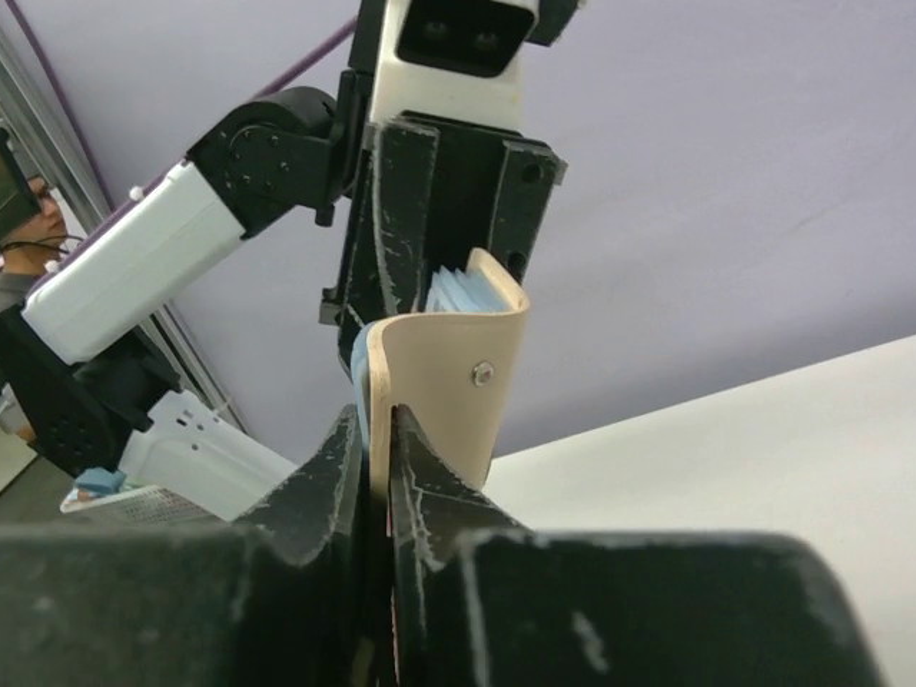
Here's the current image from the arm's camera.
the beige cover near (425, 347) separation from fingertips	20mm
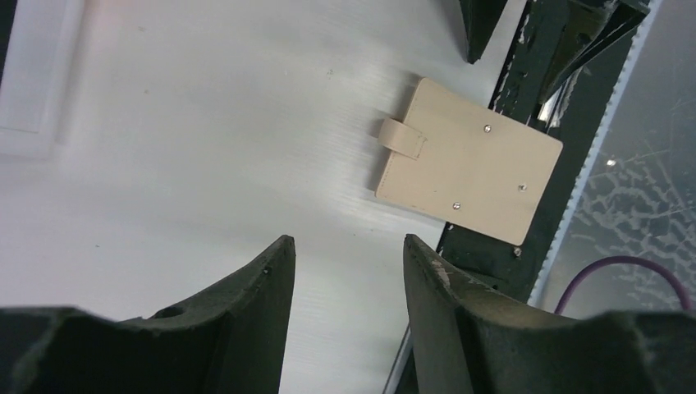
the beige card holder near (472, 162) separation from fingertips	200mm
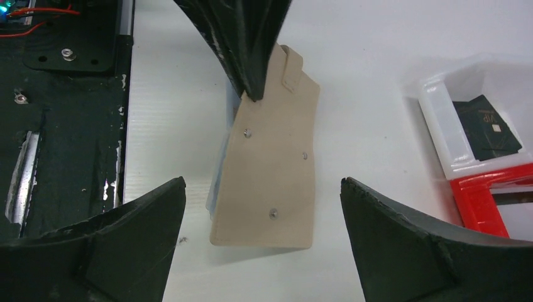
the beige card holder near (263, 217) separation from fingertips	66mm
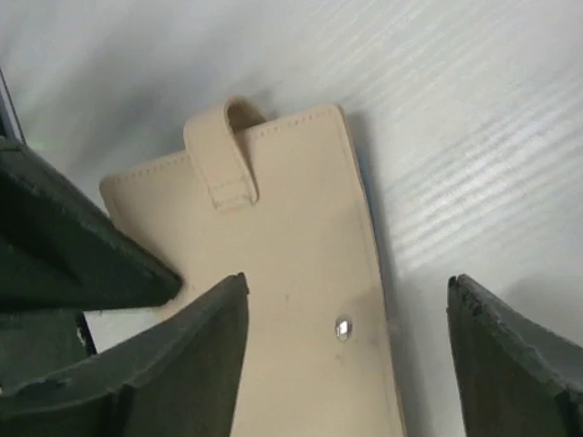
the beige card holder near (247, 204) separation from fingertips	74mm
